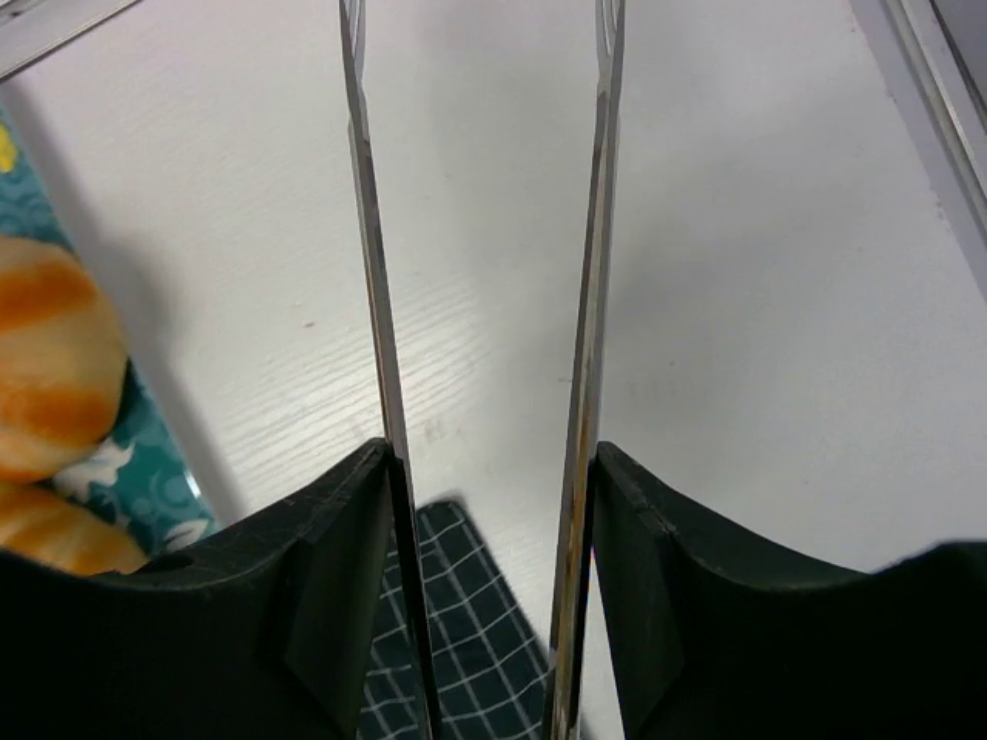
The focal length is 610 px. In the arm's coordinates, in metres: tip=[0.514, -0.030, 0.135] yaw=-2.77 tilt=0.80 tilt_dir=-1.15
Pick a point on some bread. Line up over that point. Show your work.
Bread: pixel (64, 350)
Spot straight below the gripper: (507, 396)
Error right in the image ~ -0.171 m
Error up in the image ~ 0.023 m
Image right, in the arm's axes = (cos(yaw), sin(yaw)) = (cos(-2.77), sin(-2.77)) = (-0.932, -0.363)
Image up, in the arm's axes = (-sin(yaw), cos(yaw)) = (0.363, -0.932)
Move = error right * image right + error up * image up = -0.171 * (-0.932, -0.363) + 0.023 * (0.363, -0.932) = (0.168, 0.041) m
Goal = tip + move = (0.514, -0.030) + (0.168, 0.041) = (0.682, 0.011) m
Length of the move = sqrt(0.168**2 + 0.041**2) = 0.173 m
Already lined up (within 0.02 m)? 0.173 >= 0.02, so no
